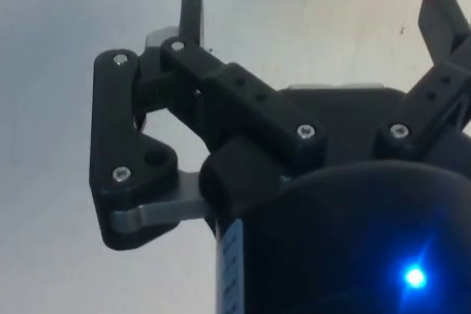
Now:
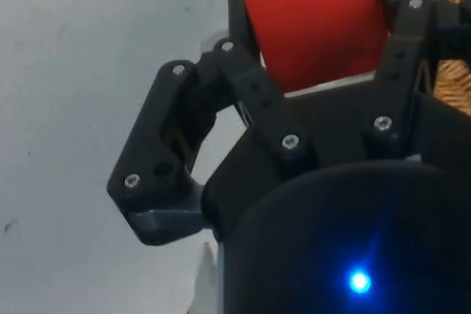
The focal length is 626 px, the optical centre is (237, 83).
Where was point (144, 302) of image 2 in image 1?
out of view
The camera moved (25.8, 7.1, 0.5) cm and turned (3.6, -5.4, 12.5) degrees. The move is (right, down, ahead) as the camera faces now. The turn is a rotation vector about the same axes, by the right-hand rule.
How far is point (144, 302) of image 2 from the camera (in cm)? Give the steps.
In image 1: out of view, so can't triangulate
Depth by eye ≈ 54.4 cm
